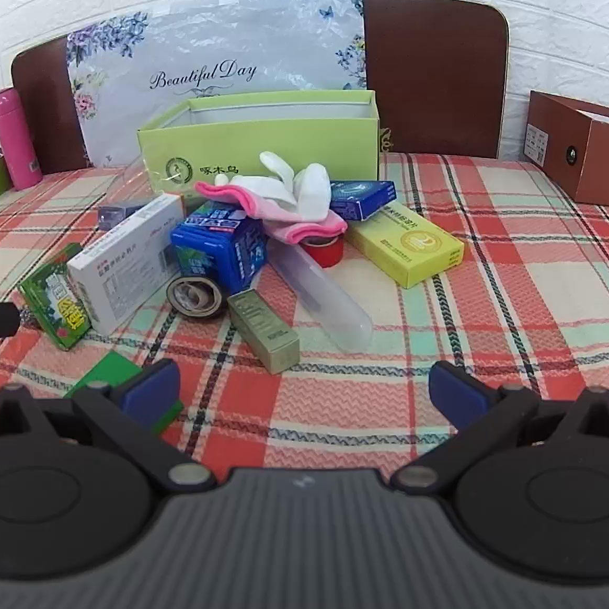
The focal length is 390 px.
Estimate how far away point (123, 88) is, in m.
0.53
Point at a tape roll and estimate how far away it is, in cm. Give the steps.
Position in the image: (195, 296)
Opposite edges: (196, 276), (196, 318)
Size in the image = 318 - 276 = 42 px
Actual size: about 3.0 cm
Distance = focal length * actual size / size in the image = 390 * 3.0 / 42 = 27.9 cm
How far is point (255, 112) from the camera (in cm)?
53.4
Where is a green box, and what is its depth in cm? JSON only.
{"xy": [204, 138], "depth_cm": 40.7}
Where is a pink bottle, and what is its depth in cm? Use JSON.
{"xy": [7, 110], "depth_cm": 50.0}
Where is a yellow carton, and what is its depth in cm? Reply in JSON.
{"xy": [404, 244], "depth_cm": 31.8}
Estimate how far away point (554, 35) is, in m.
0.43
